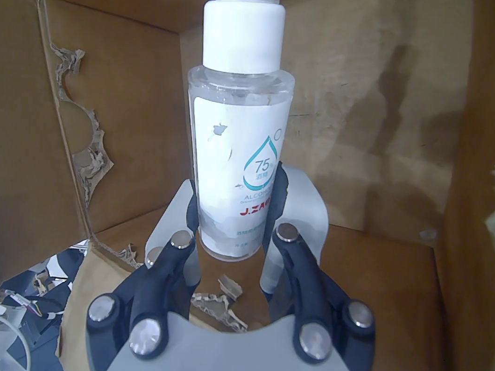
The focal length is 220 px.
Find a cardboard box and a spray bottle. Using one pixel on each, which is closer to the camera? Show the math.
Cardboard box: at (415, 60), depth: about 15.5 cm
Spray bottle: at (239, 93), depth: about 7.5 cm
Compare the depths: 7.5 < 15.5
Closer to the camera: spray bottle
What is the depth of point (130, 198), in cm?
25.9
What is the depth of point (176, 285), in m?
0.078
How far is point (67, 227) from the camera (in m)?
0.211
